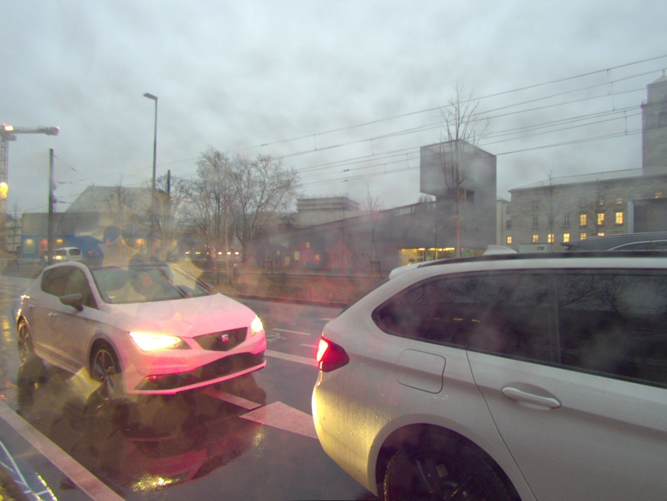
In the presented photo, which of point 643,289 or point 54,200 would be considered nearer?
point 643,289

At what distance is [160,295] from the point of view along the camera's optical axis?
6108 millimetres

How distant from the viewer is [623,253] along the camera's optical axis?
1697mm

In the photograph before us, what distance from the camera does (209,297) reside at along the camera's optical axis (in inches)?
203

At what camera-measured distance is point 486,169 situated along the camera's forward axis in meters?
47.0

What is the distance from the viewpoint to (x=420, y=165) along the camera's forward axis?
45.3 m

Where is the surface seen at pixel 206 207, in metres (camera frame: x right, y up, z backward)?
(-20.30, 6.65, -66.80)

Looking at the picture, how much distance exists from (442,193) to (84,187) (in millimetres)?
35234

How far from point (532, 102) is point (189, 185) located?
65.6 meters

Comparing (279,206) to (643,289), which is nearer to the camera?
(643,289)

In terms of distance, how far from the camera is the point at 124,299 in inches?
263

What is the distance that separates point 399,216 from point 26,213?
118 feet

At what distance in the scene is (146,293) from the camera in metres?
5.99

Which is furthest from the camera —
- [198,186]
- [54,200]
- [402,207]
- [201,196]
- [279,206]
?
[279,206]

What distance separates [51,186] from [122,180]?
47.5ft

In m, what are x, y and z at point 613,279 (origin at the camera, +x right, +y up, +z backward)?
(1.16, -0.11, -1.71)

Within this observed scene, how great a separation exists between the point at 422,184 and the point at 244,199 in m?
36.0

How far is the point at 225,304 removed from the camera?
4.97 m

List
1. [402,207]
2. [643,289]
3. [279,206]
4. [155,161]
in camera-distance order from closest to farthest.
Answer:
[643,289] → [155,161] → [402,207] → [279,206]

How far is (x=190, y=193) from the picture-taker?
76.9 metres

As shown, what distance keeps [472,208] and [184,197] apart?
172 feet

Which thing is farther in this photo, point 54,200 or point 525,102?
point 54,200

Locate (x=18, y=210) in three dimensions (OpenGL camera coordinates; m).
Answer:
(-27.41, 3.36, -36.54)
